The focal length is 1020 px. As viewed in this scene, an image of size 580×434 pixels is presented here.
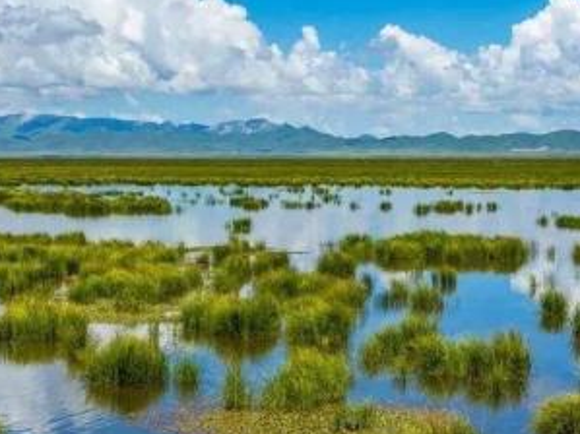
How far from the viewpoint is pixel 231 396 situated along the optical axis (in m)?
16.1

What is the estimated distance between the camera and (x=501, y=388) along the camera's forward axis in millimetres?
17539

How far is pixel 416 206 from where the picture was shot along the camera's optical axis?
63.5 m

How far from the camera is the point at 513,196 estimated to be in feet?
258

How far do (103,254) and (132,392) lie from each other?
16.0 meters

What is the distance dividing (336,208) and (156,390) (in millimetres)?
47017

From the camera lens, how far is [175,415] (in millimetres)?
15891

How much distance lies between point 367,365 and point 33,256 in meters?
17.1

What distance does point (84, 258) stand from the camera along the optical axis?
3247 cm

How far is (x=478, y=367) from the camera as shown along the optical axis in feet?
60.0

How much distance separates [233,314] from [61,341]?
370 cm

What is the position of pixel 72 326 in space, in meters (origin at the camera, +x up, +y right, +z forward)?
(-2.27, -4.48, 21.25)

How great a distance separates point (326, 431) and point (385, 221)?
127ft

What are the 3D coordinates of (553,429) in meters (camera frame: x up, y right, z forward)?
(-3.03, 3.76, 14.32)

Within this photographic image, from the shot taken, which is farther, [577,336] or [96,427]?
[577,336]

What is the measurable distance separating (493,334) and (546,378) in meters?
2.36

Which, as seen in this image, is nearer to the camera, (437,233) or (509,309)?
(509,309)

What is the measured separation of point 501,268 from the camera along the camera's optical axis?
111 ft

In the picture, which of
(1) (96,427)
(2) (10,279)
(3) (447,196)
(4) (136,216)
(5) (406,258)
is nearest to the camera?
(1) (96,427)

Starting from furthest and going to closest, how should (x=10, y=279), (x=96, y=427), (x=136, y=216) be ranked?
(x=136, y=216) > (x=10, y=279) > (x=96, y=427)

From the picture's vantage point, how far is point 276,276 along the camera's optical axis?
91.8 feet

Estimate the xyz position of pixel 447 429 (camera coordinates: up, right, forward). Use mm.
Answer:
(-2751, 2035, 13072)

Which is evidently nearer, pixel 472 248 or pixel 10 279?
pixel 10 279
